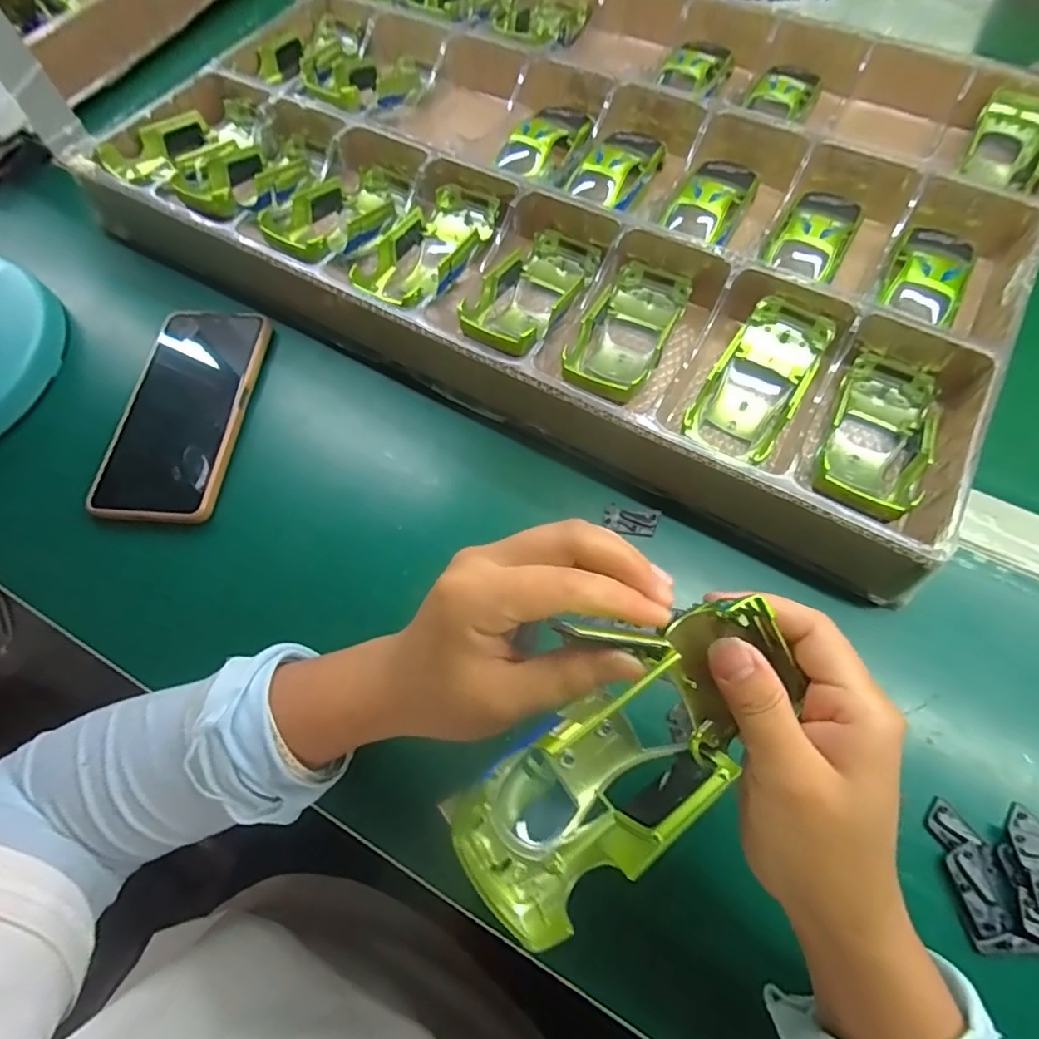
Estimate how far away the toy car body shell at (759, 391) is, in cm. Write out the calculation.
Edges: (801, 309), (717, 451)
Actual span ≈ 10.6 cm
Span in pixels = √((801 - 717)² + (451 - 309)²) = 165 px
Focal length ≈ 550 px
Depth = focal length × actual span / span in pixels = 550 × 10.6 / 165 = 35.3 cm
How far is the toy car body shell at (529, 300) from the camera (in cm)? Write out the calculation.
Edges: (573, 239), (482, 343)
Actual span ≈ 9.8 cm
Span in pixels = √((573 - 482)² + (343 - 239)²) = 138 px
Depth = focal length × actual span / span in pixels = 550 × 9.8 / 138 = 39.1 cm
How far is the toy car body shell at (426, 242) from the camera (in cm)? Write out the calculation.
Edges: (375, 297), (492, 196)
Actual span ≈ 11.5 cm
Span in pixels = √((492 - 375)² + (297 - 196)²) = 155 px
Depth = focal length × actual span / span in pixels = 550 × 11.5 / 155 = 40.8 cm
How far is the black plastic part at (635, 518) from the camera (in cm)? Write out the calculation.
Edges: (602, 517), (658, 525)
Actual span ≈ 3.5 cm
Span in pixels = √((658 - 602)² + (525 - 517)²) = 57 px
Depth = focal length × actual span / span in pixels = 550 × 3.5 / 57 = 33.8 cm
